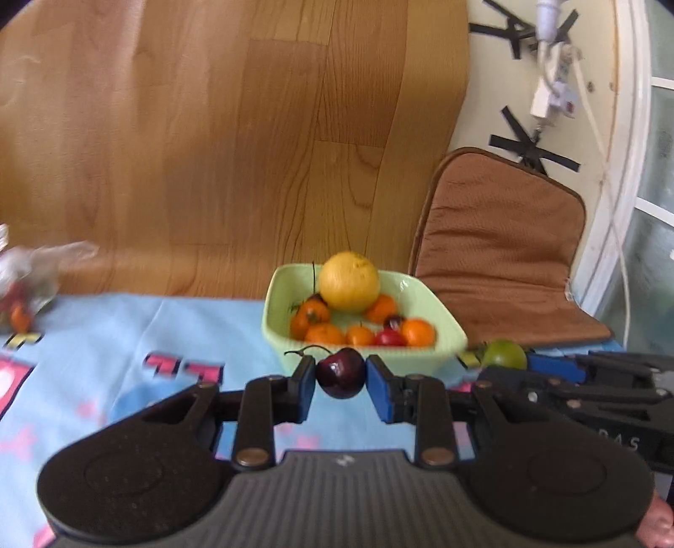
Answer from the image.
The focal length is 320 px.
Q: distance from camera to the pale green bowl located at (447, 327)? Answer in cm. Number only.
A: 29.2
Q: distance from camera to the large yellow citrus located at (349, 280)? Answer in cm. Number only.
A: 32.4
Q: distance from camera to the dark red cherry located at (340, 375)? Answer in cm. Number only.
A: 14.3
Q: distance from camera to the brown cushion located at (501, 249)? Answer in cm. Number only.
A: 46.3
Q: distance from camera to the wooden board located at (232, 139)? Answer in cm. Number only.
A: 32.0
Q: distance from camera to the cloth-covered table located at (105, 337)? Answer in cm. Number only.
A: 25.5
